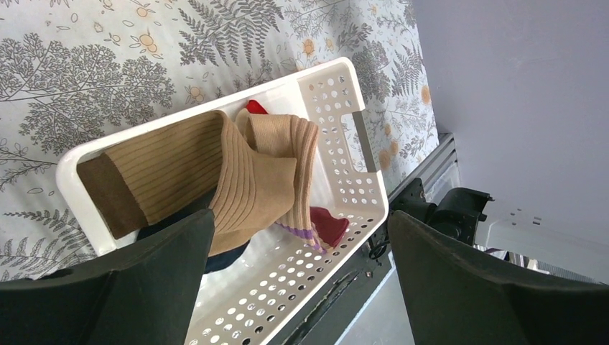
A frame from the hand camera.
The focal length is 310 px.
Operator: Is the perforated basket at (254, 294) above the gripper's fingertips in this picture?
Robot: no
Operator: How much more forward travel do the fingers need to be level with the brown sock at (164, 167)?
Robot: 10.0 cm
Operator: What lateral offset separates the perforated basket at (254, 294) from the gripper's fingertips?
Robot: left by 5.3 cm
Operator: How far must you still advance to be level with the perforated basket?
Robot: 3.3 cm
